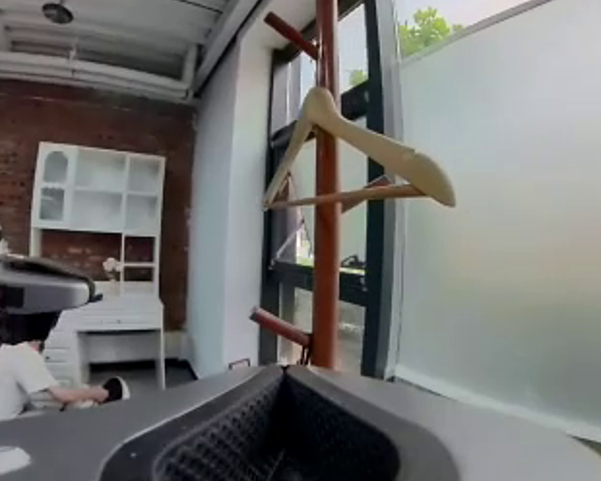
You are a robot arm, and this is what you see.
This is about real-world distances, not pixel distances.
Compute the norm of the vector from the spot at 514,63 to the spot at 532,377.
37.3 in
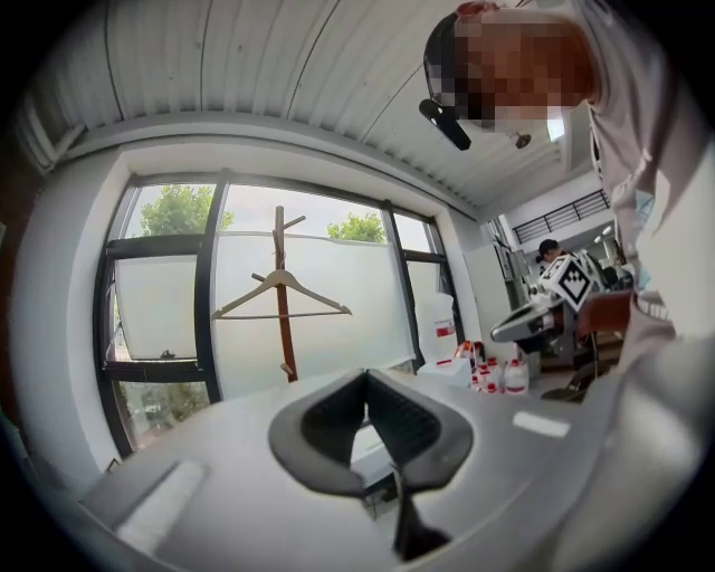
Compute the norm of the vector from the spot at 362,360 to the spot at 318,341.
16.5 in
